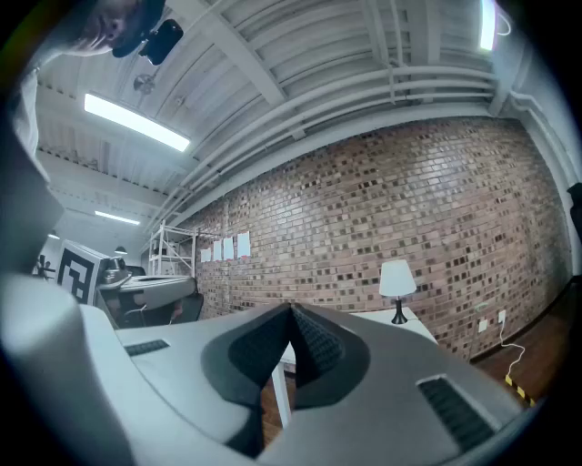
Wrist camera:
**For this image, determine the depth of the spot at (361, 126). Give it in centimeters. Just the number.**
110.8

**For this image, determine the depth of the spot at (346, 225). Give it in centimeters. Just the number.**
105.1

**For this image, determine the depth of the spot at (322, 301). Give it in centimeters. Just the number.**
102.4

**For this image, determine the depth of the spot at (333, 257). Give it in centimeters. Just the number.**
105.6

